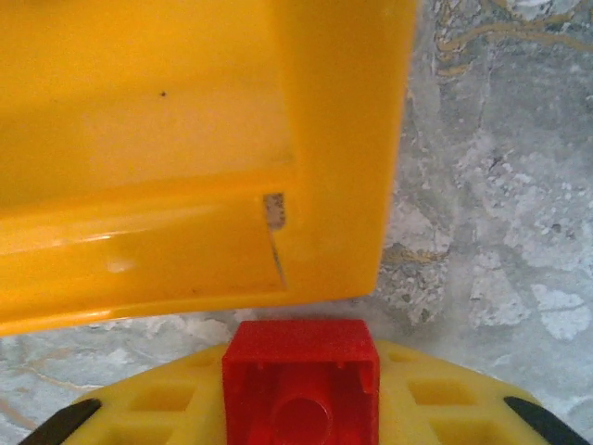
Input: Horizontally speaking, is the orange bin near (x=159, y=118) right of the tool tip? Return JSON.
Output: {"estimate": false}
Input: Tool frame: the orange bin's up/down offset from the tool axis (millimeters)? Return JSON. Positive means up.
Output: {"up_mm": 57}
Input: How far forward, along the gripper's axis, is the orange bin from the tips of the jaws (millimeters)? Return JSON.
Output: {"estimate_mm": 23}
